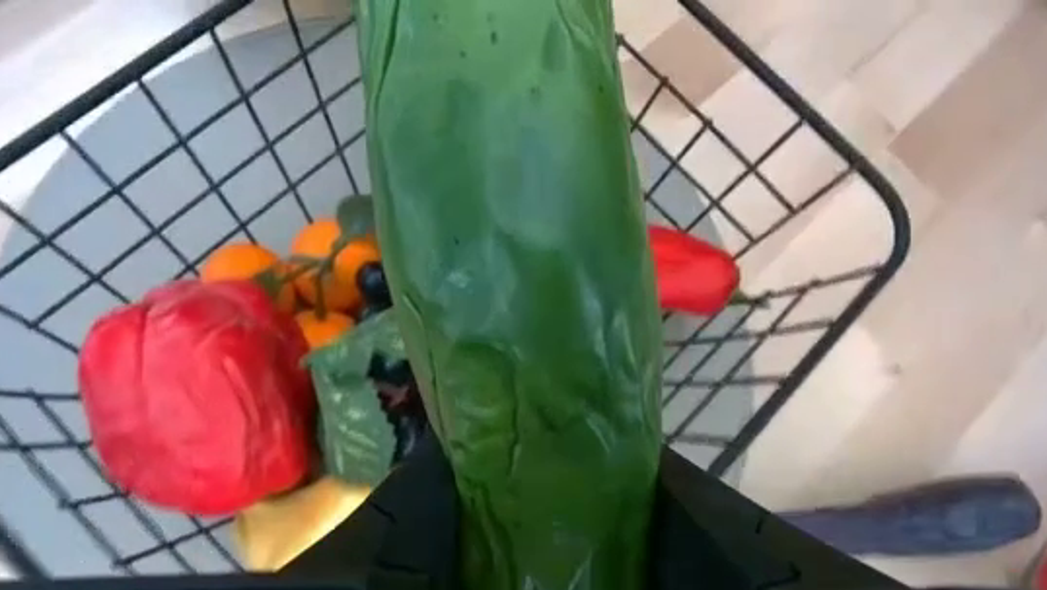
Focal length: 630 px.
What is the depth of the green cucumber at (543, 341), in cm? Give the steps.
Real size ≈ 3.2 cm
Edges: (411, 362), (659, 323)
Size in the image = √((659 - 411)² + (362 - 323)²) = 251 px
Depth = focal length · real size / size in the image = 630 · 3.2 / 251 = 8.0 cm
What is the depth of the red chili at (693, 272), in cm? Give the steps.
Real size ≈ 3.7 cm
Edges: (693, 236), (693, 314)
Size in the image = 314 - 236 = 78 px
Depth = focal length · real size / size in the image = 630 · 3.7 / 78 = 29.9 cm
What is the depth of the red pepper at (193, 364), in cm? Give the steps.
Real size ≈ 8.6 cm
Edges: (183, 280), (211, 516)
Size in the image = √((211 - 183)² + (516 - 280)²) = 238 px
Depth = focal length · real size / size in the image = 630 · 8.6 / 238 = 22.8 cm
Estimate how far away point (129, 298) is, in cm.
29.7
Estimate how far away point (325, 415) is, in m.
0.23
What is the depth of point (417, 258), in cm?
7.7
